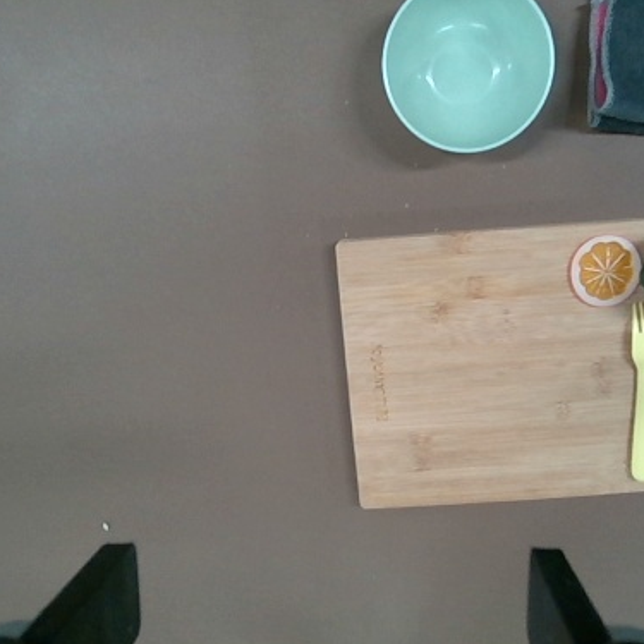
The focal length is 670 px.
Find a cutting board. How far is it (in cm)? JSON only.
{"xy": [534, 363], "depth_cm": 55.5}
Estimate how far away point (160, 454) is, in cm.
59.5
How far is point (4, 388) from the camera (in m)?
0.584
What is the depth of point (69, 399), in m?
0.585
